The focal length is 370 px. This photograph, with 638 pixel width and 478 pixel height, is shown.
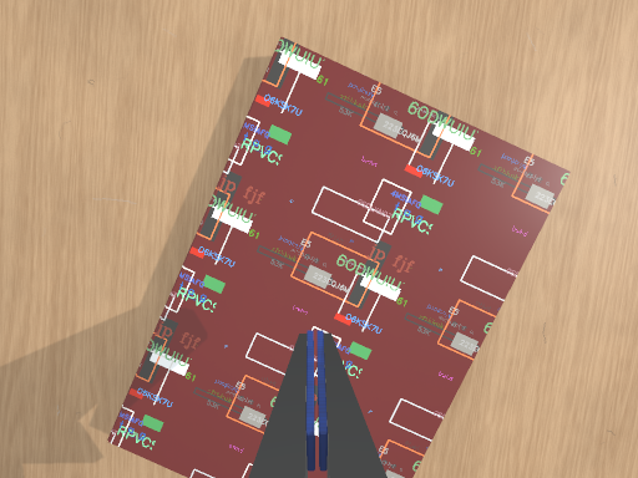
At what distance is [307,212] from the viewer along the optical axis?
0.17 metres

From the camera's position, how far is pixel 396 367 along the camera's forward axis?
179mm

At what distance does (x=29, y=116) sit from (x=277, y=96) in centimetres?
13.5

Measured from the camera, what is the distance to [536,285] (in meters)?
0.20

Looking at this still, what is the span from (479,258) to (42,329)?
234mm

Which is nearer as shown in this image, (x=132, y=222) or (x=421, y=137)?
(x=421, y=137)

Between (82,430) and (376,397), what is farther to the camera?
(82,430)

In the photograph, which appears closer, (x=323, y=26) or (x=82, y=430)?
(x=323, y=26)

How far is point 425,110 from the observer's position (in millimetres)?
168

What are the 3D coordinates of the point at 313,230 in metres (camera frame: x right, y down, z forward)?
(-0.003, -0.004, 0.174)

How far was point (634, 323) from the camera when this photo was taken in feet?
0.64

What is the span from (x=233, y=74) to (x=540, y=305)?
0.664 feet

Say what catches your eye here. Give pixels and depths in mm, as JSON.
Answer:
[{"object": "book", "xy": [342, 255], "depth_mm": 175}]

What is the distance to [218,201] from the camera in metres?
0.17

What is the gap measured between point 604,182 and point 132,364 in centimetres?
27.0

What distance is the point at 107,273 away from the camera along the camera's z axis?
0.653 ft

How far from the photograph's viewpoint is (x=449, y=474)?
205mm

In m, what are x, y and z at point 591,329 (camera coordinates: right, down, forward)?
(0.146, 0.048, 0.196)
